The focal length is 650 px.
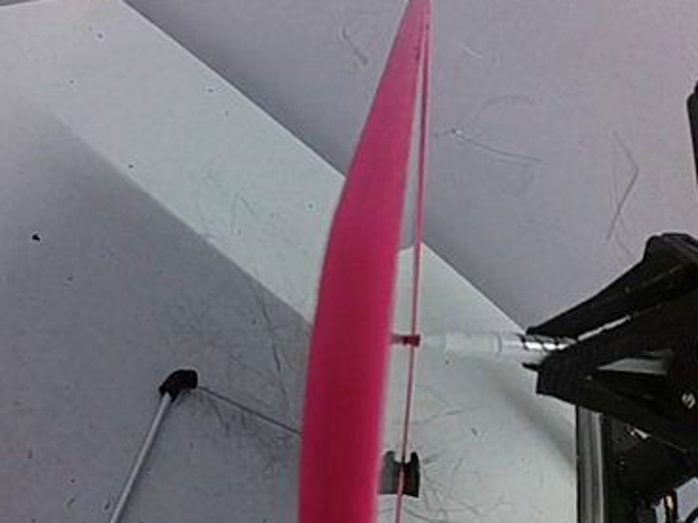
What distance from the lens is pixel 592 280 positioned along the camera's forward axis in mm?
703

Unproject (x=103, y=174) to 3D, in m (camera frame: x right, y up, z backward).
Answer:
(-0.182, 0.066, -0.455)

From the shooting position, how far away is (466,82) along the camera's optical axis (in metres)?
0.661

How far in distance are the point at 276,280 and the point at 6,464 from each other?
0.876 feet

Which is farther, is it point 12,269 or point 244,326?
point 244,326

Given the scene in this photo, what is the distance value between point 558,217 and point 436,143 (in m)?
0.156

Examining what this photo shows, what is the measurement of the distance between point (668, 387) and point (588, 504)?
14.35 inches

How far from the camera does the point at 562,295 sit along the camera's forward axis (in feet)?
2.361

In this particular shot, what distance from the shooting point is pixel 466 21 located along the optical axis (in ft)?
2.089

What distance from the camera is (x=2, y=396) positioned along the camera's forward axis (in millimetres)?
286

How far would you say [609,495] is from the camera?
1.782ft

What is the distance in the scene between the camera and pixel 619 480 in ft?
1.858

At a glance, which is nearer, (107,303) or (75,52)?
(107,303)

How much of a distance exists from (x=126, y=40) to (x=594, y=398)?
0.584 meters

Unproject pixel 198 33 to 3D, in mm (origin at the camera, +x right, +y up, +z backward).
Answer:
(-175, 269, -716)

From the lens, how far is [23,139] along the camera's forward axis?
16.70 inches

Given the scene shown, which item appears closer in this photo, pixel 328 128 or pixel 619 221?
pixel 619 221

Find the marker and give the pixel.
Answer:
[470, 341]
